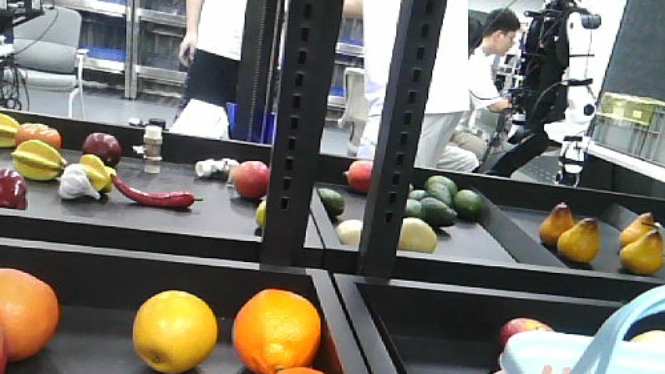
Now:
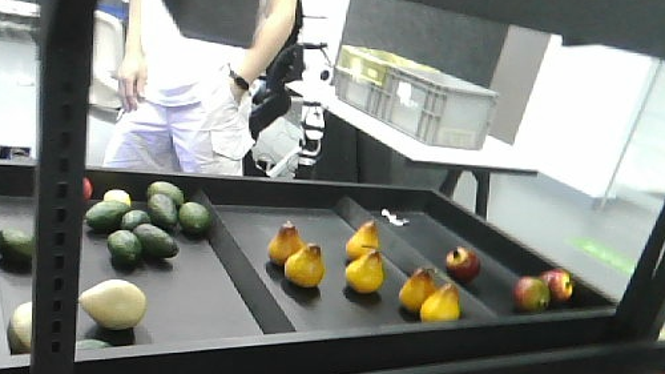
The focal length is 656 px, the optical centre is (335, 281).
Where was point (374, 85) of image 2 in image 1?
[639, 126]
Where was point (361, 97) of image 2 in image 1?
[622, 140]
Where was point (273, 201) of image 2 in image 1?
[539, 204]
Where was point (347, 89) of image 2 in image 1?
[607, 134]
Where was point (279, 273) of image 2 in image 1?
[551, 249]
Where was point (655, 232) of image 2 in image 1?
out of view
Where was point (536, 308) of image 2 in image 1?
out of view
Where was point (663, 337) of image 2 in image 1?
out of view
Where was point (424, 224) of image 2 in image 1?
out of view
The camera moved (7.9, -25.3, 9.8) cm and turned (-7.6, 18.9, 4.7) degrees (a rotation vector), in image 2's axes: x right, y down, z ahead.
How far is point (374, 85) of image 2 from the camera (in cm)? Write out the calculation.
In image 1: (639, 126)
Lens distortion: small
Without the rotation = (639, 126) rotated by (7.6, -18.9, -4.7) degrees = (394, 33)
Disparity in y = 33 - 85 = -52 px
Pixels from centre = 33 - 281 = -248 px
Depth = (focal length * move down - pixels from centre * move ahead) / disparity = (656 * (-25.3) - (-248) * 9.8) / (-52) = (-16596.8 - (-2430.4)) / (-52) = -14166.4 / (-52) = 272.4 cm
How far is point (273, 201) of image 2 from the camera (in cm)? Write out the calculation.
In image 1: (539, 204)
Lens distortion: small
Without the rotation = (539, 204) rotated by (7.6, -18.9, -4.7) degrees = (308, 111)
Disparity in y = 111 - 201 = -90 px
Pixels from centre = 111 - 281 = -170 px
Depth = (focal length * move down - pixels from centre * move ahead) / disparity = (656 * (-25.3) - (-170) * 9.8) / (-90) = (-16596.8 - (-1666)) / (-90) = -14930.8 / (-90) = 165.9 cm
